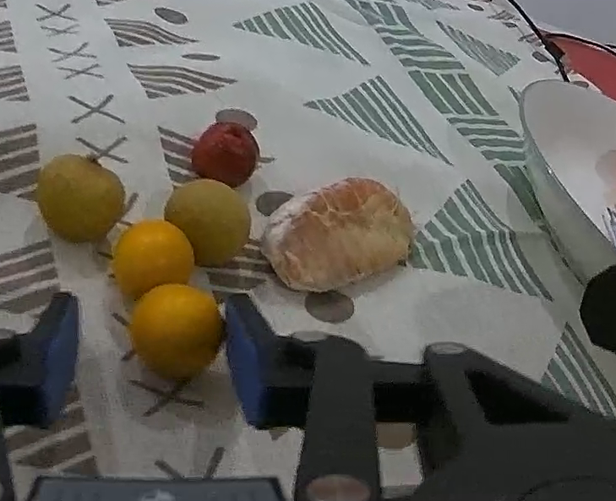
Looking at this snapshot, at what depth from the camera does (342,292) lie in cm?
21.5

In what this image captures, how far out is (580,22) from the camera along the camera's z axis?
1.028 m

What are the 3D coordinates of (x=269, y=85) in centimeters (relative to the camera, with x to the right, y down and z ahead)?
(-1.7, -7.6, 28.5)

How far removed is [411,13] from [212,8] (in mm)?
177

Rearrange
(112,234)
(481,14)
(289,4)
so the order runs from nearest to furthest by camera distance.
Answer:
(112,234), (289,4), (481,14)

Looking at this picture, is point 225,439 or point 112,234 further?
point 112,234

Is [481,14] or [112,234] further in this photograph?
[481,14]

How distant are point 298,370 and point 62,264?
0.101 m

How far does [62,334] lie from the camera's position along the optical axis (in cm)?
11.2

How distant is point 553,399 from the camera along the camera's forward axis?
0.088 m

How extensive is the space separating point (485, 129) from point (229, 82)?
6.23 inches

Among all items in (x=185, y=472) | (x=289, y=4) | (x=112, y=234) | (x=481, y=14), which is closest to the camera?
(x=185, y=472)

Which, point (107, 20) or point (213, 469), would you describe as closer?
point (213, 469)

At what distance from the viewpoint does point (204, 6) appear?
0.332 m

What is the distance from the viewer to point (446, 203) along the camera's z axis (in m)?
0.272

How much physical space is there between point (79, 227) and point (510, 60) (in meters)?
0.391

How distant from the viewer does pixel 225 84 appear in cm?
27.2

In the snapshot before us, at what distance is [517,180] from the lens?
1.052 ft

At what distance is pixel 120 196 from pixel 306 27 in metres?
0.216

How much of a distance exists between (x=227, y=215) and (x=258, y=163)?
0.058 m

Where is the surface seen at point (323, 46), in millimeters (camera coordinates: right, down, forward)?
(11, -113, 343)

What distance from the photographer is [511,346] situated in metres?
0.228

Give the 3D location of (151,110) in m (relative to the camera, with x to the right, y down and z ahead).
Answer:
(-0.060, -0.055, 0.235)
